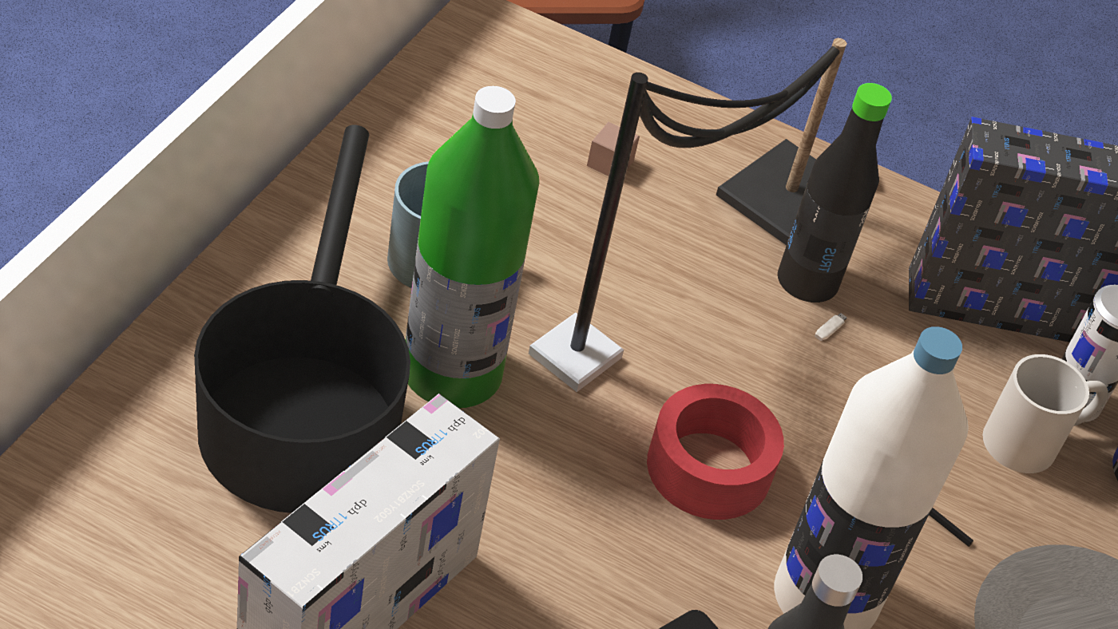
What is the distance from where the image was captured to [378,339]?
4.955 ft

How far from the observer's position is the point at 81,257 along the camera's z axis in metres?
1.460

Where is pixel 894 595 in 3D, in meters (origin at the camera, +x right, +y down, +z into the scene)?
(0.275, 0.230, 1.489)

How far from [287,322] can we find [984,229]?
622mm

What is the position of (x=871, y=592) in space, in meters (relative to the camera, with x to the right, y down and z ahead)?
(0.241, 0.215, 1.403)

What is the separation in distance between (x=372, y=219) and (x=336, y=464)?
342 mm

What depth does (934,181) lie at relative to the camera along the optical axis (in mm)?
3072

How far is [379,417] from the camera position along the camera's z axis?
1.413m

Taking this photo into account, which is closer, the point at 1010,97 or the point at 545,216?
the point at 545,216

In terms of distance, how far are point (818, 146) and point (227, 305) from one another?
0.677 meters

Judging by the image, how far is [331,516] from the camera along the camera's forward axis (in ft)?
4.175

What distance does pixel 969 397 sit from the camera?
1.650 m

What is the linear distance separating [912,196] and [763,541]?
1.571ft

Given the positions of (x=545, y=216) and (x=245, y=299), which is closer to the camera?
(x=245, y=299)

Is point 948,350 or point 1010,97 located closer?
point 948,350

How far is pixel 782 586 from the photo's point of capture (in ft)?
4.771

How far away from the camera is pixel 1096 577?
1517 mm

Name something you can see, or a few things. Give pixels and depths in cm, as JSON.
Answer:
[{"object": "bottle", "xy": [470, 255], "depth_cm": 141.7}]
